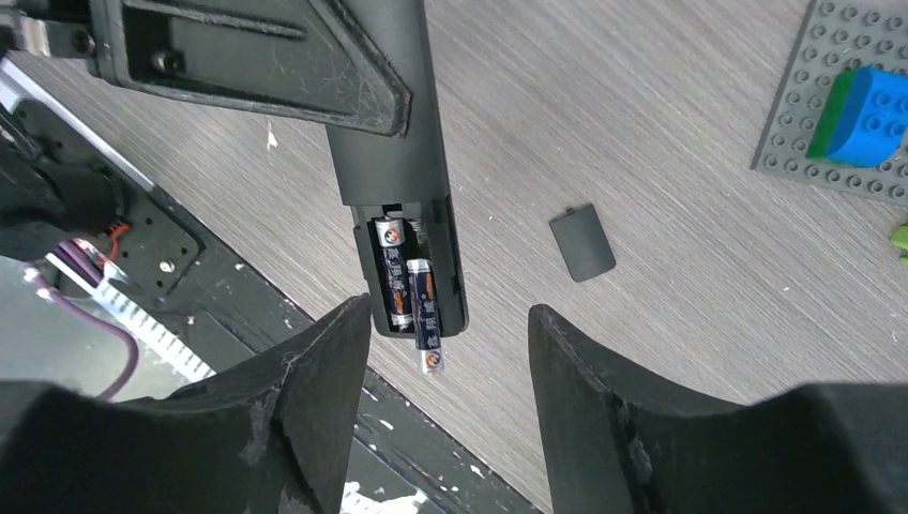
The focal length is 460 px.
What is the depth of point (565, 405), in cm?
9.7
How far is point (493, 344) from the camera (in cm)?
40.6
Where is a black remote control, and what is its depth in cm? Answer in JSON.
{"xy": [394, 171], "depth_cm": 15.3}
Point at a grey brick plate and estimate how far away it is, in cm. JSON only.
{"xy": [787, 129], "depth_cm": 34.8}
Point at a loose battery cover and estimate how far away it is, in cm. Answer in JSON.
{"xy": [581, 242], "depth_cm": 38.0}
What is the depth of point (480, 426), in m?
0.420
